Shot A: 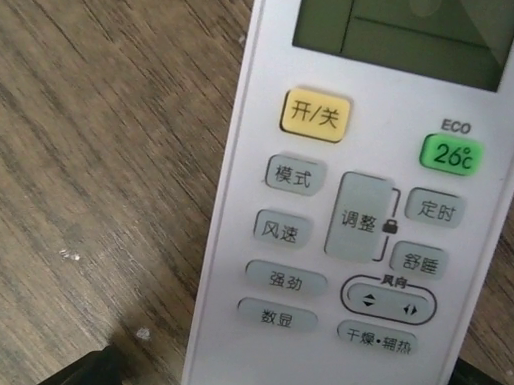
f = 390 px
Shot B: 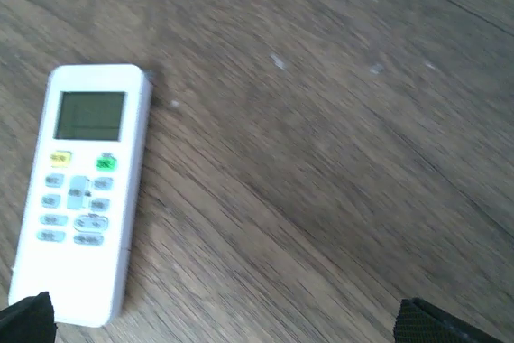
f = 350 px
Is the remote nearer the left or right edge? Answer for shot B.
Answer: left
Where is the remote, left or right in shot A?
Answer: right
